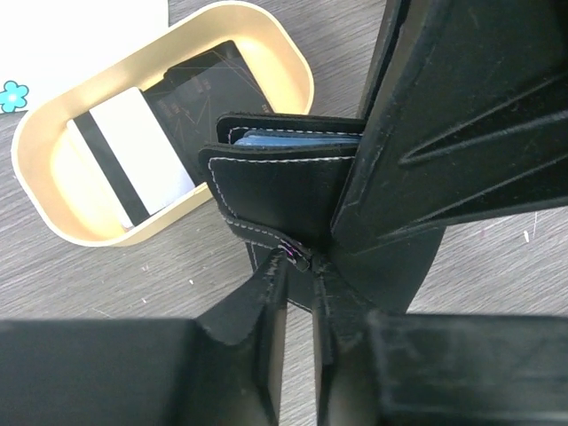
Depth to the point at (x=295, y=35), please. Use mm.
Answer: 296
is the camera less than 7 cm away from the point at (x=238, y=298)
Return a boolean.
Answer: False
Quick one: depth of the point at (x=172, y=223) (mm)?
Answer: 277
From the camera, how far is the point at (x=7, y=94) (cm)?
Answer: 28.5
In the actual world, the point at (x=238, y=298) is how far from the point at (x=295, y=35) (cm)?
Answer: 25.6
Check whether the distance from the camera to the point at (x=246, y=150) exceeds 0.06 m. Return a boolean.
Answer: True
